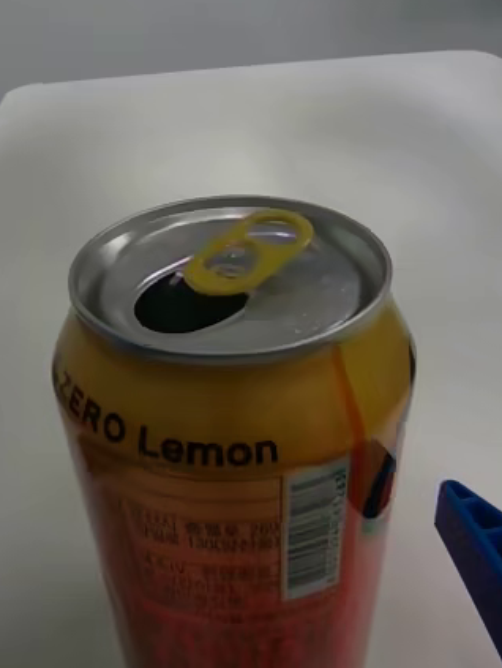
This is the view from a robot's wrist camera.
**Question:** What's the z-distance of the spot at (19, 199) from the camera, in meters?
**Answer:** 0.452 m.

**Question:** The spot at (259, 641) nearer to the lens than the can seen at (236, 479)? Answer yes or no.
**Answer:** No.

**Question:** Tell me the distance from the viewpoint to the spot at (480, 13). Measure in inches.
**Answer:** 66.0 in.

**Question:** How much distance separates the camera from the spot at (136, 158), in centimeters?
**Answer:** 52.2 cm.

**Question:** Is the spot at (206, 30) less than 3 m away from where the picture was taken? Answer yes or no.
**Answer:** Yes.

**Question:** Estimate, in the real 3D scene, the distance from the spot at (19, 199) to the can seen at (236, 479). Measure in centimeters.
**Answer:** 41.7 cm.

